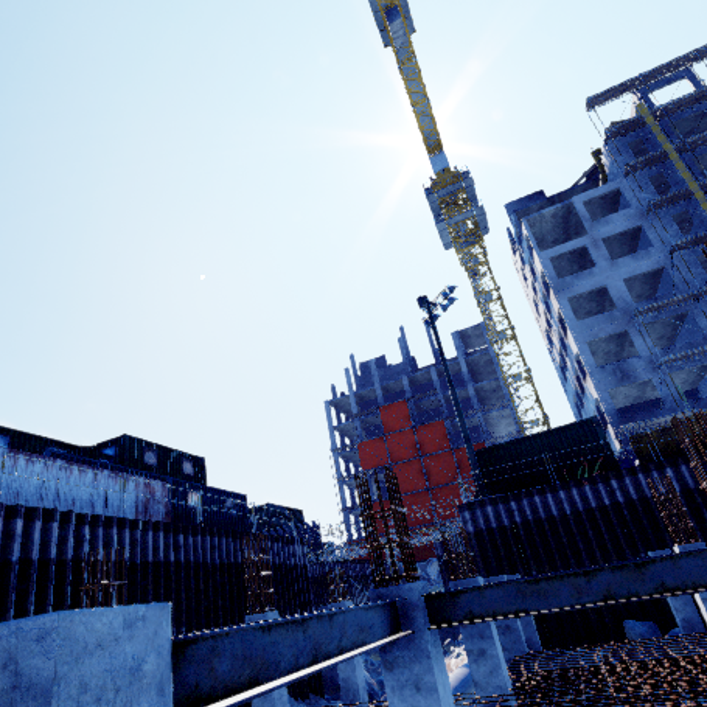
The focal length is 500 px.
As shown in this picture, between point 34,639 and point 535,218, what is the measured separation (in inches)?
1902

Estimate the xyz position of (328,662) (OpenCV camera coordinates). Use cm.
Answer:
(-20, 241, 380)

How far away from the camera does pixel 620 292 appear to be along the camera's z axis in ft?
130

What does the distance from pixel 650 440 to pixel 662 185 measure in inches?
1069

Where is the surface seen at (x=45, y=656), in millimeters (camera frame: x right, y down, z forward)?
(-1081, 1065, 1631)

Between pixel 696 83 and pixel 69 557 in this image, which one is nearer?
pixel 69 557

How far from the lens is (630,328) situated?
38.5 metres

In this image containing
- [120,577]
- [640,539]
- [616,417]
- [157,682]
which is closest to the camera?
[157,682]

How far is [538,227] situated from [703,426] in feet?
129

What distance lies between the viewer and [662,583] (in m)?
5.42

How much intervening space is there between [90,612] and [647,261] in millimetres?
45226

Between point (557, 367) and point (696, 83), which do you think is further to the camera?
point (557, 367)

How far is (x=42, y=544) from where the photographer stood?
459 inches

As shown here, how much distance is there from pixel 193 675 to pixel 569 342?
43807 millimetres

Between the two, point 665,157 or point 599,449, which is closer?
point 599,449

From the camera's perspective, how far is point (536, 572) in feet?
68.4

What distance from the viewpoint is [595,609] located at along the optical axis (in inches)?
781

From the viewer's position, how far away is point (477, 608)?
232 inches

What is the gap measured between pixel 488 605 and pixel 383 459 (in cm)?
5956

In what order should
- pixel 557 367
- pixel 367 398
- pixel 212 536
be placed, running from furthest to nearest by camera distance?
pixel 367 398 → pixel 557 367 → pixel 212 536

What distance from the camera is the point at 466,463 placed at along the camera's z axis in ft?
199

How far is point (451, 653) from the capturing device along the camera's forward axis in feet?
85.6

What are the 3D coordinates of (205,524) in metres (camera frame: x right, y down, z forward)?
(-6.68, 7.70, 21.63)
